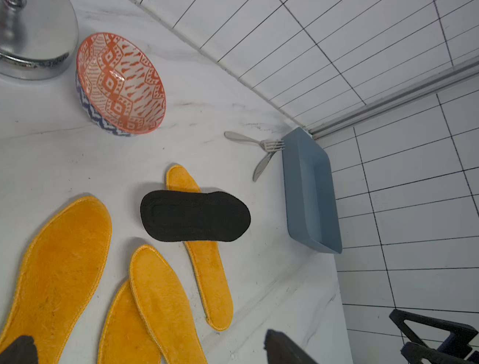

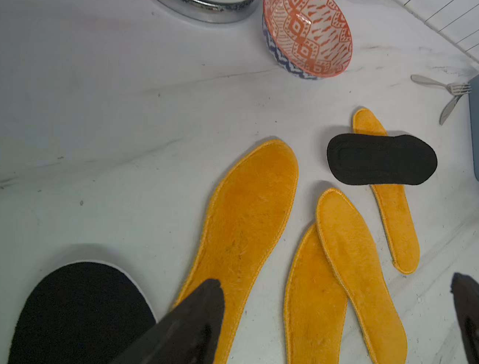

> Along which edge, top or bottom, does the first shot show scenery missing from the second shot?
top
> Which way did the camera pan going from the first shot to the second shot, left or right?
left
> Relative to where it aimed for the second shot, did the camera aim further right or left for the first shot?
right
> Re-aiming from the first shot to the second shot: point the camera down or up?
down
